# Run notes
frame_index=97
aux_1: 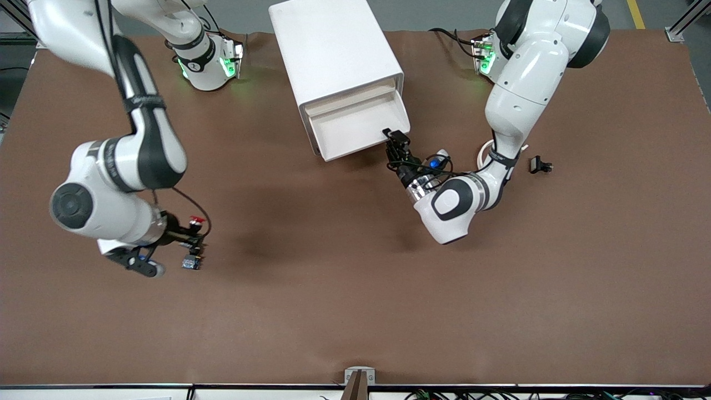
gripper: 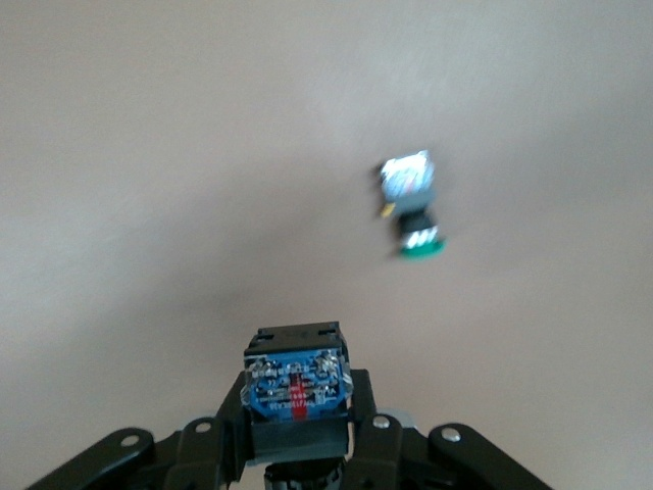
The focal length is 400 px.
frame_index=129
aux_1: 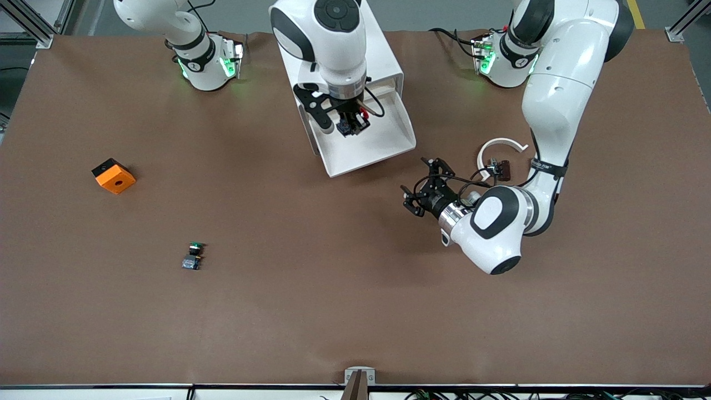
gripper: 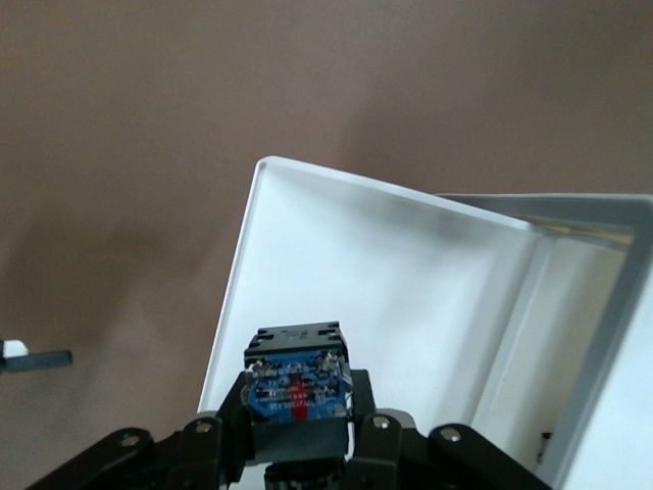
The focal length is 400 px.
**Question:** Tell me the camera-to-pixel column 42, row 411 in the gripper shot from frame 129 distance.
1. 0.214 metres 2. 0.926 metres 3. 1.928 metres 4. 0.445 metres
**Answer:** 4.

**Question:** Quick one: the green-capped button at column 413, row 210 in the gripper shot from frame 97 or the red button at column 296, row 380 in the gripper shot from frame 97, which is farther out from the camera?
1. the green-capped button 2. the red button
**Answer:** 1.

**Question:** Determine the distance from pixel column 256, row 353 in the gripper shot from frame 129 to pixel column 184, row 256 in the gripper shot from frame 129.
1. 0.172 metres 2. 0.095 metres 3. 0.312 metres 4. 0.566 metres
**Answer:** 3.

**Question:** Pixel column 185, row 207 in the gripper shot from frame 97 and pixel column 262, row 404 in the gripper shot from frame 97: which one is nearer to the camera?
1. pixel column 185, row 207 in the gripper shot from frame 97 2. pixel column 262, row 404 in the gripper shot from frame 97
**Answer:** 2.

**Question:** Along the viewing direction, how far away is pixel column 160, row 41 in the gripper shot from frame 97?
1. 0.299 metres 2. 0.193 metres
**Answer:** 1.

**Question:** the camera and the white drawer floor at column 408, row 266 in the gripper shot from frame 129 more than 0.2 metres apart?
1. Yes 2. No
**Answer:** 1.

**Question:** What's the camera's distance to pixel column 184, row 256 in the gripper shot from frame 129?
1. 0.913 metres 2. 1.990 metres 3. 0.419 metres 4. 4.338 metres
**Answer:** 3.

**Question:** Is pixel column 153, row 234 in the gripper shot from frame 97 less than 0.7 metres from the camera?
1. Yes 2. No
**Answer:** 1.

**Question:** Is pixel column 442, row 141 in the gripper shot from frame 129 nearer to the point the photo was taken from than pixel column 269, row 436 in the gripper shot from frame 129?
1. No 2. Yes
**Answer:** 1.

